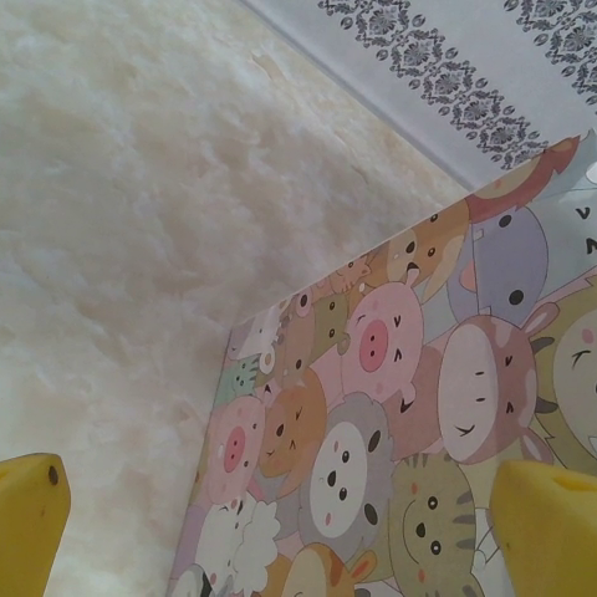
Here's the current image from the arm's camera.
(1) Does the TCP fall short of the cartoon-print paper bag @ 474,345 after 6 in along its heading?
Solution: No.
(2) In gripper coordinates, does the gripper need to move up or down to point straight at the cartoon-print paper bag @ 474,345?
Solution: It's down in the gripper's frame.
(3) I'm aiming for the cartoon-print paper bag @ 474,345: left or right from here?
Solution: Right, I think.
